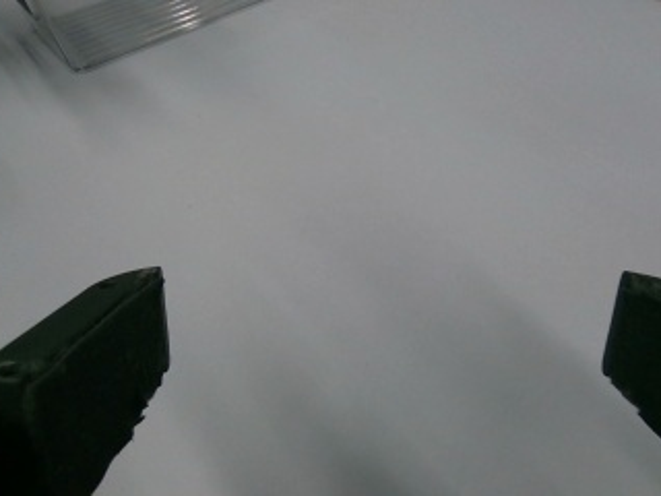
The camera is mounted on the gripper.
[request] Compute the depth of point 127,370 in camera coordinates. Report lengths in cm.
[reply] approx. 7.6 cm
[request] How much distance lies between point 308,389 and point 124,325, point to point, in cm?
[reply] approx. 9.7 cm
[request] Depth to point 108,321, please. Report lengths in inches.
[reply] approx. 2.8 in
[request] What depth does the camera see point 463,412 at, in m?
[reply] approx. 0.152 m
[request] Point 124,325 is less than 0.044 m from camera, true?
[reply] no
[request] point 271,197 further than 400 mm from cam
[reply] no
